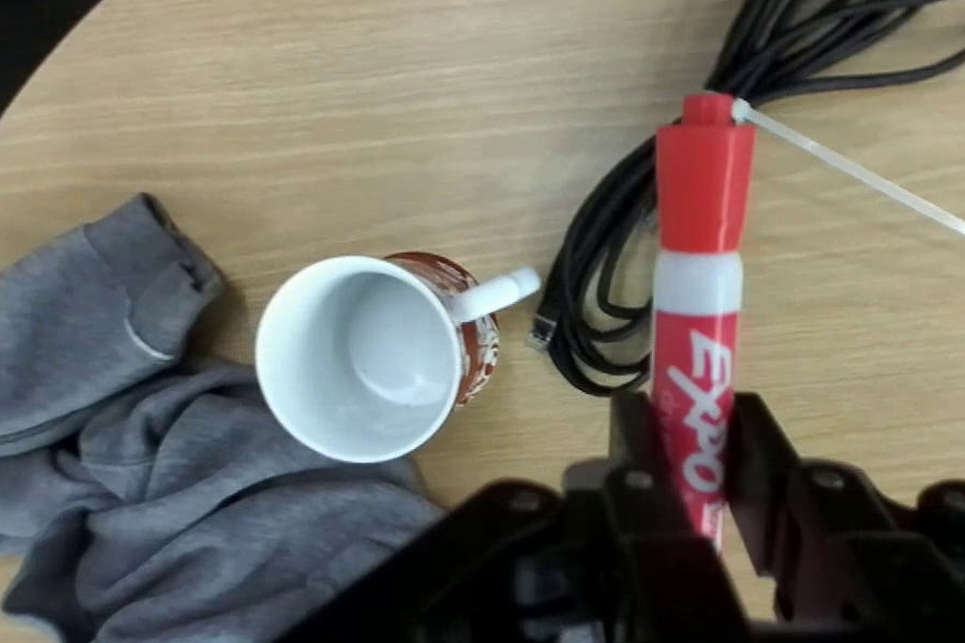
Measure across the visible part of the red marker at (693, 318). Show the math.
True span ≈ 1.5 cm
Edges: (655, 315), (736, 322)
Span in the image = √((736 - 655)² + (322 - 315)²) = 81 px
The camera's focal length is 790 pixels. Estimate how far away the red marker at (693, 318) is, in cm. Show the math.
Depth = focal length × true span / span in the image = 790 × 1.5 / 81 = 14.6 cm
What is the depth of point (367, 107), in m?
0.42
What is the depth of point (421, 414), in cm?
38.7
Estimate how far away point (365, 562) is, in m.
0.39
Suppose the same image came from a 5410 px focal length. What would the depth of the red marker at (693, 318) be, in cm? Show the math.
Depth = focal length × true span / span in the image = 5410 × 1.5 / 81 = 100.2 cm
